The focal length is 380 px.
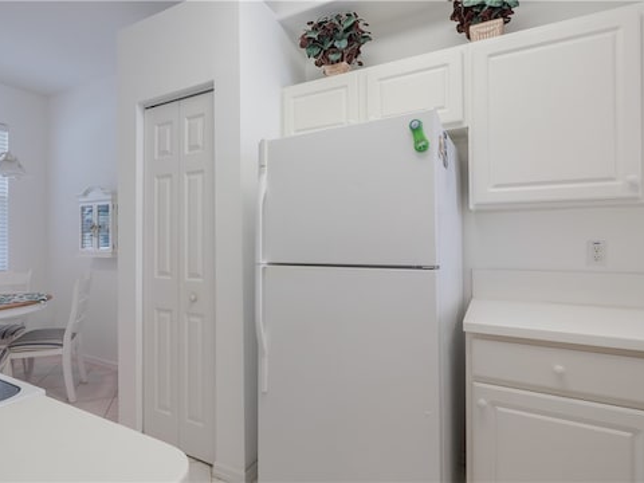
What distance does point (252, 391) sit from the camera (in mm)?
1896

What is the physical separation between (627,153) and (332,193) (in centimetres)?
111

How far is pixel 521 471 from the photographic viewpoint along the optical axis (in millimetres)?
1396

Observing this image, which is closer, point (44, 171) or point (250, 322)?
point (250, 322)

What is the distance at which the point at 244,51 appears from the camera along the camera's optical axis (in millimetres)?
1897

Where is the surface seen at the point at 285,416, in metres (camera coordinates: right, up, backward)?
(-0.16, -0.73, -1.60)

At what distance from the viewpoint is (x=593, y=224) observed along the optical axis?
1.83 metres

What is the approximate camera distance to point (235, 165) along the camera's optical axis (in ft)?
6.18

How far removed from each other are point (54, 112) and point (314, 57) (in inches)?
132

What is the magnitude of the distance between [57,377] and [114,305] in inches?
29.3

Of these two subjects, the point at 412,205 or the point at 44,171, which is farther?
the point at 44,171

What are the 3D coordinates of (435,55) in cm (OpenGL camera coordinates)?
(52, 86, -183)

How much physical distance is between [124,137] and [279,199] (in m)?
1.27

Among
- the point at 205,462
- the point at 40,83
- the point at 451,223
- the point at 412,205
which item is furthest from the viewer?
the point at 40,83

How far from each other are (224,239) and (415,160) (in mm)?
1010

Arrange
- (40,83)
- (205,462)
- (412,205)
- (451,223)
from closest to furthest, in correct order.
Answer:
1. (412,205)
2. (451,223)
3. (205,462)
4. (40,83)

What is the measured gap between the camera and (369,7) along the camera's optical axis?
211 centimetres

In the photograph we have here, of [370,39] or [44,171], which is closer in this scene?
[370,39]

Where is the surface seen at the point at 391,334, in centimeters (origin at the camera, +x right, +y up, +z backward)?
(25, -34, -142)

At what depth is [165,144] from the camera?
2.15 metres

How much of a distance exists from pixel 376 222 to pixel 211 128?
1.10m

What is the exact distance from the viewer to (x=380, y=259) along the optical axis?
4.73 ft

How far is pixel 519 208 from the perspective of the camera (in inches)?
73.4
